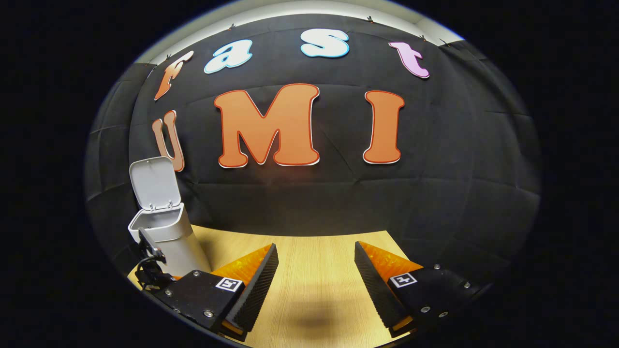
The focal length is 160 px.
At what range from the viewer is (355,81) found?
42.1cm

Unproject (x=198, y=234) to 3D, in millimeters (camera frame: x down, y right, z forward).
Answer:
(307, -546, 560)

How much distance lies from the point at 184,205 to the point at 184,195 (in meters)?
0.057

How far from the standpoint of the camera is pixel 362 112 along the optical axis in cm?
46.0

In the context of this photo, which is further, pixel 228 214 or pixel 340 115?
pixel 228 214

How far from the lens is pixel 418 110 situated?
0.457 metres

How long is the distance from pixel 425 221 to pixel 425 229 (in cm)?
6.5

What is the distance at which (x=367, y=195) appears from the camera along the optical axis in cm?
56.1

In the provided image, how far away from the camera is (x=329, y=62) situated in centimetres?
39.2

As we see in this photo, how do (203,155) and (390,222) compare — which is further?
(390,222)

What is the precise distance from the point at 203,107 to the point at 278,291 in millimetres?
744

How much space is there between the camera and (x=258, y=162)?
489 millimetres

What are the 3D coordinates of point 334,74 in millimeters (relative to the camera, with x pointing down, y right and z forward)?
(-401, 81, 410)

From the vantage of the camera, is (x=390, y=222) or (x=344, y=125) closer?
(x=344, y=125)

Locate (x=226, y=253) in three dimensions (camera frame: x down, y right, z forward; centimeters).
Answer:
(33.1, -33.1, 47.4)

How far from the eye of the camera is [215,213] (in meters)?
0.571

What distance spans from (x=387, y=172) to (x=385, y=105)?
0.938 feet

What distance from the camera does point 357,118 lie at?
0.466 metres

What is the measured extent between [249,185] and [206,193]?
21.4 cm

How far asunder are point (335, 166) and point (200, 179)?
1.734 feet

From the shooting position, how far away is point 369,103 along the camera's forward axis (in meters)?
0.449
